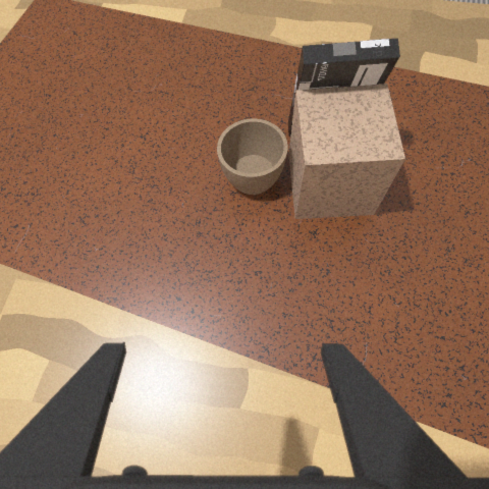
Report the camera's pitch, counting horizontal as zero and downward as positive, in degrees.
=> About 67°
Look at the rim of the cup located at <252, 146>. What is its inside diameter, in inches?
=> About 2 inches
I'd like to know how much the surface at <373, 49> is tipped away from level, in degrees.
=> About 14°
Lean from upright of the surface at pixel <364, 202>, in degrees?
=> About 0°
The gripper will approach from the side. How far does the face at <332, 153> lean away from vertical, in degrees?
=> About 90°
